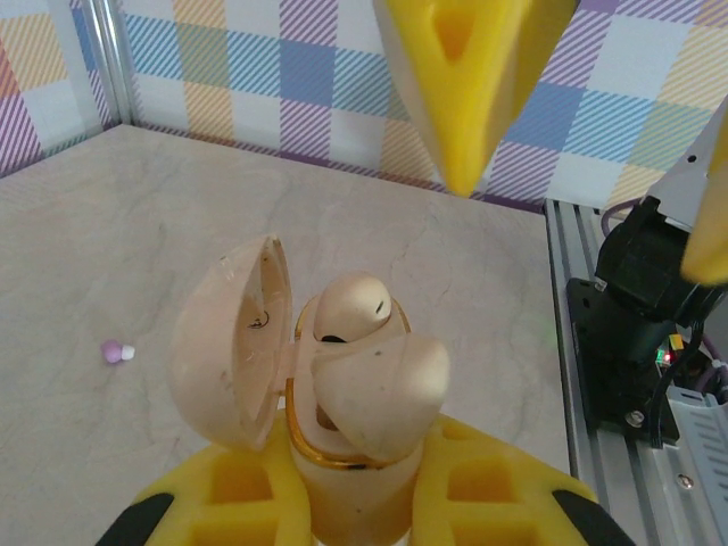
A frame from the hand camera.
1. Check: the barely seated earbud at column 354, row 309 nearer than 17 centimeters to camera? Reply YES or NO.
YES
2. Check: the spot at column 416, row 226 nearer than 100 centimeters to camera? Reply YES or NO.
YES
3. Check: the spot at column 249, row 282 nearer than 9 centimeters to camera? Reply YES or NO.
YES
